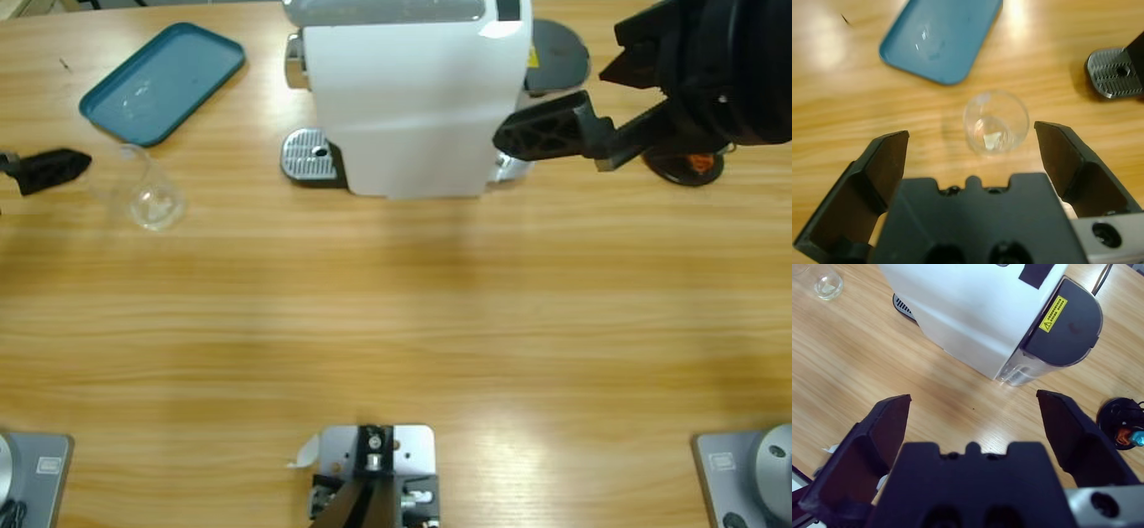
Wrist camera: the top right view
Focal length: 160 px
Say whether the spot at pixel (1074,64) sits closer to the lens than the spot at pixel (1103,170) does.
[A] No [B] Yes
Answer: A
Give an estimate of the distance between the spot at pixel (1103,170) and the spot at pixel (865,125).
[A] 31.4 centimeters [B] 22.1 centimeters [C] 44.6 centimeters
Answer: A
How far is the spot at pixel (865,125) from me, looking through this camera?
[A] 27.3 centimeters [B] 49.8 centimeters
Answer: A
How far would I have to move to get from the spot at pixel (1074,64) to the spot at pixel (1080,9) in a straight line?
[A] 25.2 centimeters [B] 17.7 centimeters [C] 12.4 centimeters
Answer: C
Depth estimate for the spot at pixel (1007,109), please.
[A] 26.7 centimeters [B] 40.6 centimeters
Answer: A
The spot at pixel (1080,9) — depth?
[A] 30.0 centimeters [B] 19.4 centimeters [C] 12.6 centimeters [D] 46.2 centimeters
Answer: A
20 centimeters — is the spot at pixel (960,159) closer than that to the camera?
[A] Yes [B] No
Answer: B
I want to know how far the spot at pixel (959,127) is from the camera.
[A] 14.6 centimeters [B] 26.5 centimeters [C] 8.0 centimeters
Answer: B
